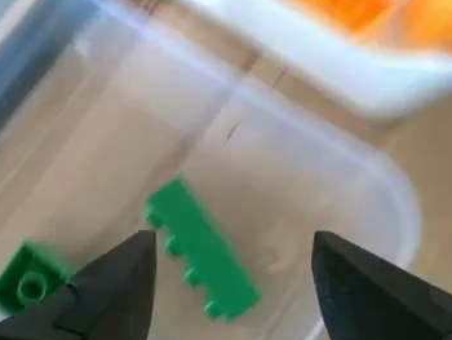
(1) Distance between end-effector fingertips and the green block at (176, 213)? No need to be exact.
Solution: 8 centimeters
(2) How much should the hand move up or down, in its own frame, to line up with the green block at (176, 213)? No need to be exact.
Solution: down by 2 centimeters
